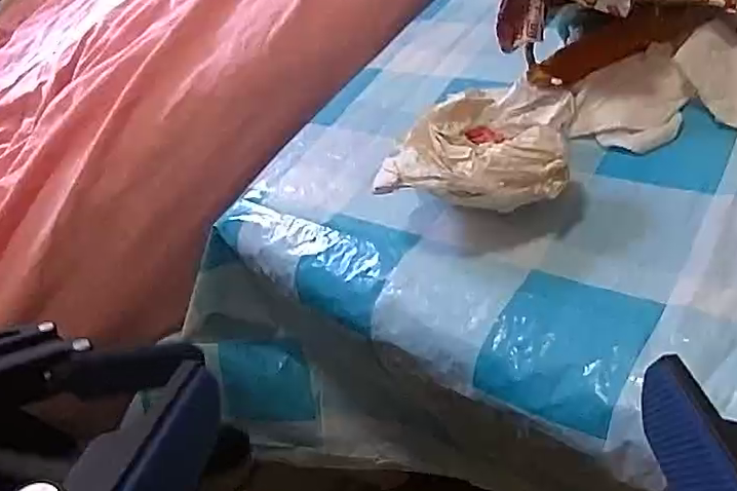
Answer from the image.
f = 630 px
In the photo, is the pink cover located at (226, 9) right or left of the crumpled white bag located at (482, 153)?
A: left
B: right
A
which way does the crumpled white bag located at (482, 153) move in the image to get to the pink cover located at (226, 9), up or down?
A: up
B: down
A
So the gripper opens to 200 mm. Is the crumpled white bag located at (482, 153) too wide for it?
A: Yes
B: No
B
From the camera's viewpoint, does the crumpled white bag located at (482, 153) sit closer or farther than the pink cover located at (226, 9)?
A: closer
B: farther
A
